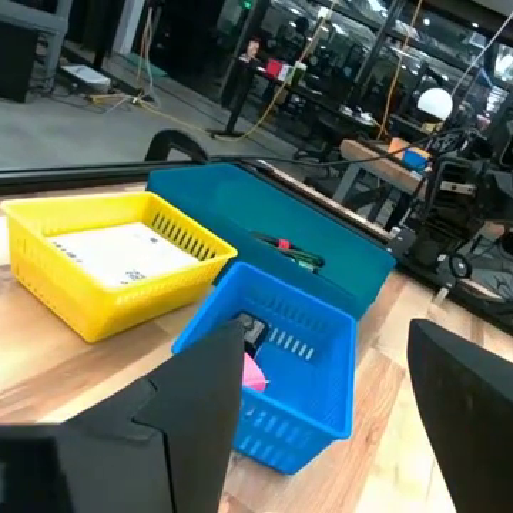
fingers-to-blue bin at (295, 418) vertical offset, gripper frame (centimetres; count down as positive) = +11.6
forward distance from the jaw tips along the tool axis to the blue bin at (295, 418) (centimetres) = 11.8
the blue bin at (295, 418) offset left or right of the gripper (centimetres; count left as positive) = +0.6
